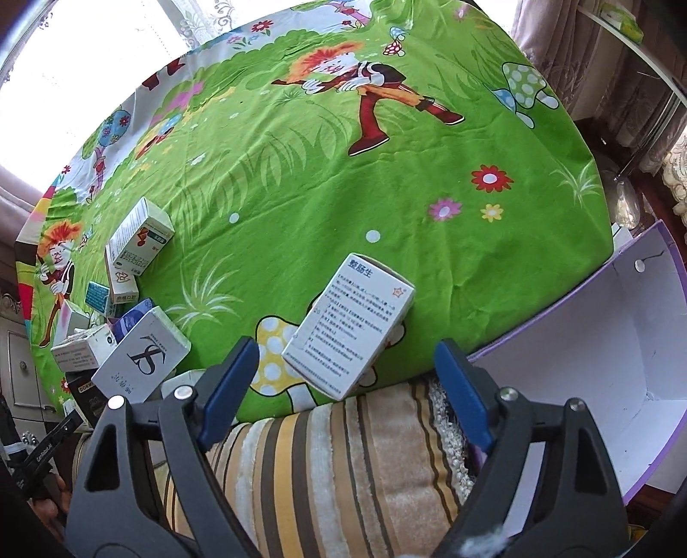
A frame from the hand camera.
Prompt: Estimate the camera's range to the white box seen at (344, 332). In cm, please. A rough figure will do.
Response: 13

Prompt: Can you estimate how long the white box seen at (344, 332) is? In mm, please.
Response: 70

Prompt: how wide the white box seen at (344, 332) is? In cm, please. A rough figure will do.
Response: 4

